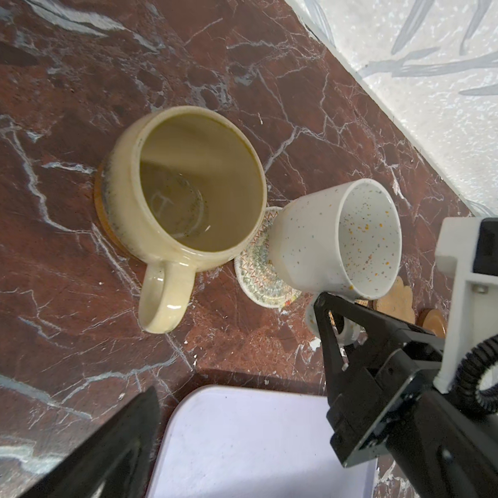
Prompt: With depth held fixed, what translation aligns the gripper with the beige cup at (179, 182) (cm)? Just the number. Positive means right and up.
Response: -9.3, +2.5

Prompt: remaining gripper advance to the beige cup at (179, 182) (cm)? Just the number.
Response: 18.6

